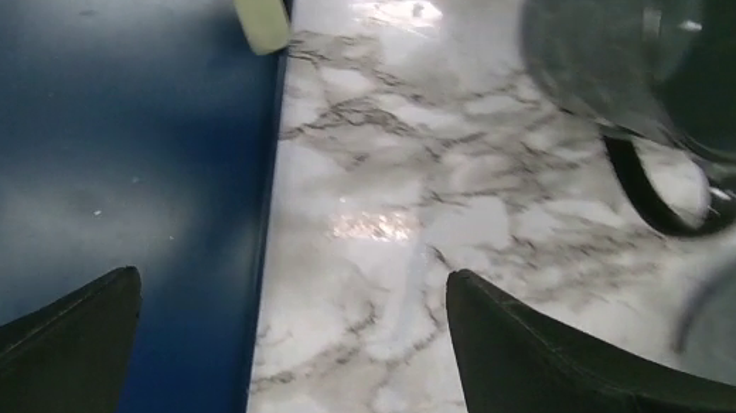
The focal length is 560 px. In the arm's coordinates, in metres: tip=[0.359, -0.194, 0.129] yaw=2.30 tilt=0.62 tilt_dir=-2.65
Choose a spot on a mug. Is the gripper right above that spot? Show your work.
Mug: pixel (643, 16)
Going straight down, the gripper lands at: (263, 196)
Offset right in the picture ≈ 0.104 m
Offset up in the picture ≈ 0.070 m
Picture right, in the arm's axes = (cos(yaw), sin(yaw)) = (cos(2.30), sin(2.30)) = (-0.666, 0.746)
Picture up, in the arm's axes = (-sin(yaw), cos(yaw)) = (-0.746, -0.666)
Move = offset right * picture right + offset up * picture up = 0.104 * (-0.666, 0.746) + 0.070 * (-0.746, -0.666) = (-0.121, 0.031) m
Goal = tip + move = (0.359, -0.194) + (-0.121, 0.031) = (0.238, -0.163) m
Distance to move = sqrt((-0.121)^2 + 0.031^2) = 0.125 m
Lined up (within 0.02 m)? 0.125 >= 0.02, so no
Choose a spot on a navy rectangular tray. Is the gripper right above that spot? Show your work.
Navy rectangular tray: pixel (71, 108)
Going straight down, the gripper lands at: (263, 196)
Offset right in the picture ≈ -0.077 m
Offset up in the picture ≈ 0.039 m
Picture right, in the arm's axes = (cos(yaw), sin(yaw)) = (cos(2.30), sin(2.30)) = (-0.666, 0.746)
Picture up, in the arm's axes = (-sin(yaw), cos(yaw)) = (-0.746, -0.666)
Move = offset right * picture right + offset up * picture up = -0.077 * (-0.666, 0.746) + 0.039 * (-0.746, -0.666) = (0.022, -0.083) m
Goal = tip + move = (0.359, -0.194) + (0.022, -0.083) = (0.381, -0.277) m
Distance to move = sqrt(0.022^2 + (-0.083)^2) = 0.086 m
Lined up (within 0.02 m)? 0.086 >= 0.02, so no
